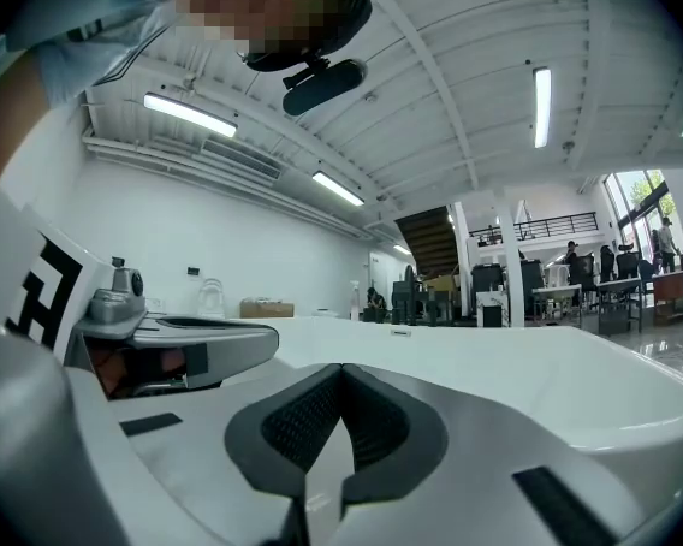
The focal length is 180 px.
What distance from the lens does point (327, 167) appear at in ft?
9.275

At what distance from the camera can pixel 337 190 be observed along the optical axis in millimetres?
2912

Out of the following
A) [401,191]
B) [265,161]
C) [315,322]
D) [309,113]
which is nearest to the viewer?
[315,322]

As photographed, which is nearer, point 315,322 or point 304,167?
point 315,322

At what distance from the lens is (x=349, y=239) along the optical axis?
16.642 feet

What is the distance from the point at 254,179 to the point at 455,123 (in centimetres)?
299.7

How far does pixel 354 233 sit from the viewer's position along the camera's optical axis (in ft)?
16.454

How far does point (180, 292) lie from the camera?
86.19 inches

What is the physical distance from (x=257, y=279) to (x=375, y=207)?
9.851 feet

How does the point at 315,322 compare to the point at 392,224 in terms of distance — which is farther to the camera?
the point at 392,224

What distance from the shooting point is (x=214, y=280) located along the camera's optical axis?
7.960 ft

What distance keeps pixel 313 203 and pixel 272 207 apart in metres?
0.969

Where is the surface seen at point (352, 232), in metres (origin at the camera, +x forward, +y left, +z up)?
(4.706, -0.298, 1.056)

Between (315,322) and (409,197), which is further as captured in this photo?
(409,197)

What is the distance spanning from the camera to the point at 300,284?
3762mm

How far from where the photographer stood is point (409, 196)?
11.796 feet

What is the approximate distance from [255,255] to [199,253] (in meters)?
0.975

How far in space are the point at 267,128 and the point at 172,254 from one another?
2.268 meters

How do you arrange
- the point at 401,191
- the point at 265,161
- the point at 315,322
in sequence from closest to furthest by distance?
1. the point at 315,322
2. the point at 265,161
3. the point at 401,191

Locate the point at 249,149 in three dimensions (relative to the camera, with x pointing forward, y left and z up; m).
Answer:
(2.259, 1.367, 1.840)

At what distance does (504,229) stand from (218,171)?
4713mm

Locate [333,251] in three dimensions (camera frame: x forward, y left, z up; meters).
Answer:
(4.580, 0.197, 0.533)

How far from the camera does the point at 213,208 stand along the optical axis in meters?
2.667
